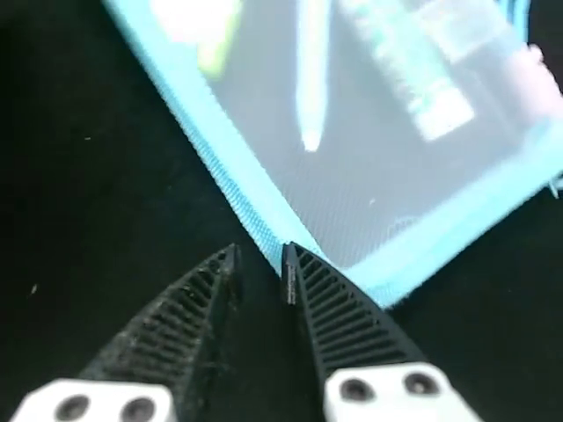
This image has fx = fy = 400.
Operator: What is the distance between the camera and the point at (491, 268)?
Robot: 6.4 in
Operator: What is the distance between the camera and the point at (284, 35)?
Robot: 6.5 in
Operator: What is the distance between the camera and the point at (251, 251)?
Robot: 5.9 in
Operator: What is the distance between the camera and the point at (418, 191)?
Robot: 6.5 in
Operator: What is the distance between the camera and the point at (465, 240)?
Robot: 6.4 in
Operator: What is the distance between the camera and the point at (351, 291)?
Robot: 4.3 in
